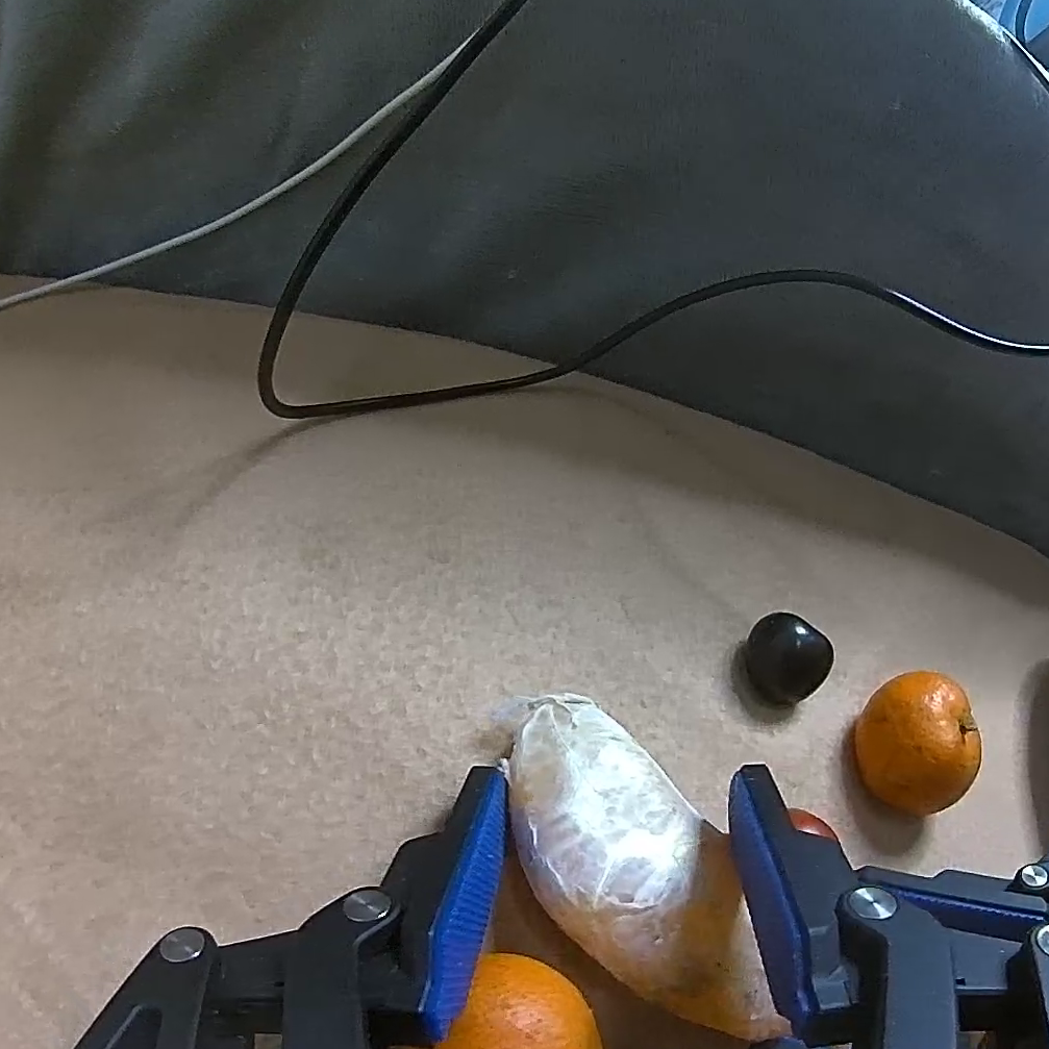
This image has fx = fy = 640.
To end up at the dark plum, does the peeled pomelo segment have to move farther from the camera or closer to it?
[A] closer [B] farther
B

Check this for me: is the dark plum wider than 5 cm?
[A] Yes [B] No
B

To get the tangerine over to the peeled pomelo segment, would it have to go right or left in the image?
[A] left [B] right
A

For moving the dark plum to the peeled pomelo segment, state the direction in the image: up or down.
[A] down [B] up
A

